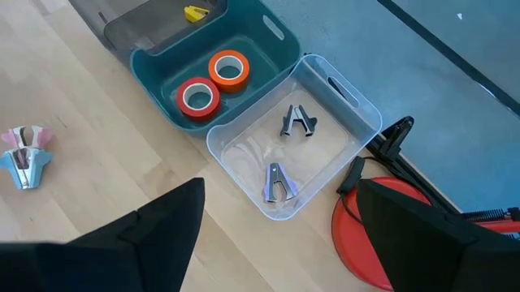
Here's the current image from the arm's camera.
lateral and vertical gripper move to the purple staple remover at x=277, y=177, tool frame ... 0.015 m right; 0.117 m down
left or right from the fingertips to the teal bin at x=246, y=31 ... Left
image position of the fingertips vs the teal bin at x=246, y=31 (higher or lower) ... Lower
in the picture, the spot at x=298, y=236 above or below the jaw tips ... Below
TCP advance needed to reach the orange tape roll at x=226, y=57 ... 0.325 m
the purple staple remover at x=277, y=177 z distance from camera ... 0.372 m
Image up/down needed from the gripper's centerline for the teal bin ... Up
